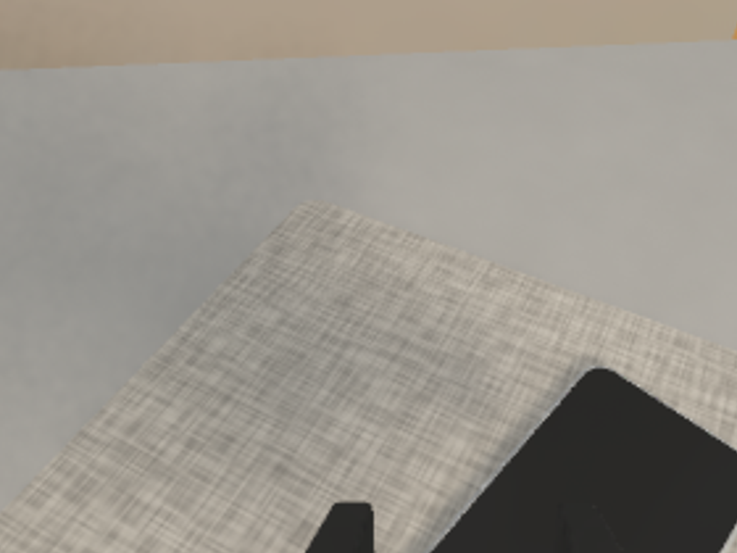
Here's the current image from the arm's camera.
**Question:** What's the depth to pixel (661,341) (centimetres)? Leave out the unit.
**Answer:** 24.0

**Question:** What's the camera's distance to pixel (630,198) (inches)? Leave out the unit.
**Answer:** 11.9

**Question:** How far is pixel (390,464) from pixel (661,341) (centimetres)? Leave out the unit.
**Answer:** 12.6

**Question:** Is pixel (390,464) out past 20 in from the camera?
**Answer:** no

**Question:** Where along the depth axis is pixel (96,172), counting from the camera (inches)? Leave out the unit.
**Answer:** 13.7

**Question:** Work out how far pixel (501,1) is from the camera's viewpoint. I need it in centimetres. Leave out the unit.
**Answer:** 56.3

